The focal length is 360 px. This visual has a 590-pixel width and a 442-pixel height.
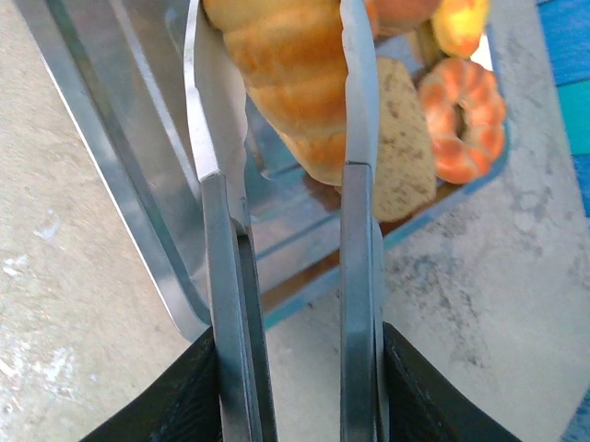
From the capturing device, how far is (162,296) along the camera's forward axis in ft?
0.651

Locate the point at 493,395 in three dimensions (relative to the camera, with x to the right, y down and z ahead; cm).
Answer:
(21.6, 19.2, 38.9)

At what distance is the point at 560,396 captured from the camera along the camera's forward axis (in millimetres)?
471

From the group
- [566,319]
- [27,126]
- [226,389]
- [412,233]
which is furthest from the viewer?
[566,319]

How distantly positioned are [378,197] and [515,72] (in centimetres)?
25.1

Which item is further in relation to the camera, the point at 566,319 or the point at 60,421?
the point at 566,319

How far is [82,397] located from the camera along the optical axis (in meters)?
0.188

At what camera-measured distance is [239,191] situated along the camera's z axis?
96 millimetres

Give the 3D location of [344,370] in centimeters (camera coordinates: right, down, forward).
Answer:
(1.1, 3.3, 7.7)

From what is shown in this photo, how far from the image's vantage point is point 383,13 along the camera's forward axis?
9.39 inches

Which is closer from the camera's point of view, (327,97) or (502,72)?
(327,97)

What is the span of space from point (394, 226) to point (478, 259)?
0.133 metres

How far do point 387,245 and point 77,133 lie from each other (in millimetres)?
215

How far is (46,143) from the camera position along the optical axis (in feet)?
0.568

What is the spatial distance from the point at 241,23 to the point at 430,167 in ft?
0.668

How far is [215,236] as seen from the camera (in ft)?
0.287

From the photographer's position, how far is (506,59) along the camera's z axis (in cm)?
36.3
